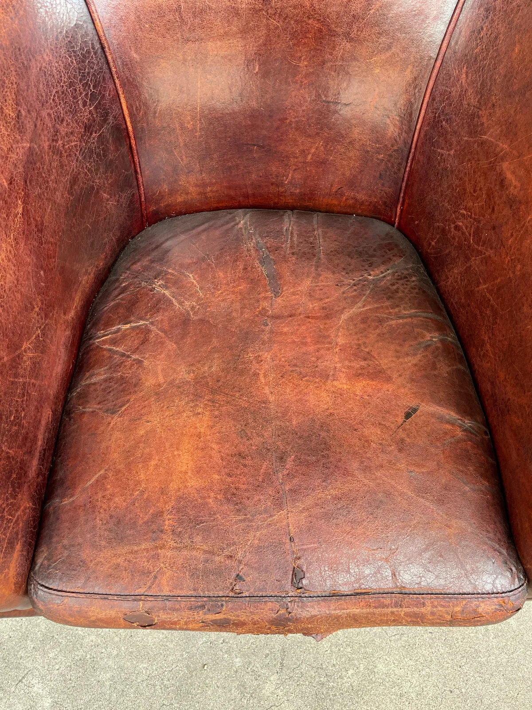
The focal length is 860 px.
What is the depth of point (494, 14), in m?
0.98
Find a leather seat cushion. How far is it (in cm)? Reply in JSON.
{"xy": [275, 441], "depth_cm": 96.0}
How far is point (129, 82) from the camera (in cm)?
109.9
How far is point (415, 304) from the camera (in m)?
1.09
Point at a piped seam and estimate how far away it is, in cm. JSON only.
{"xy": [289, 596], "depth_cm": 89.7}
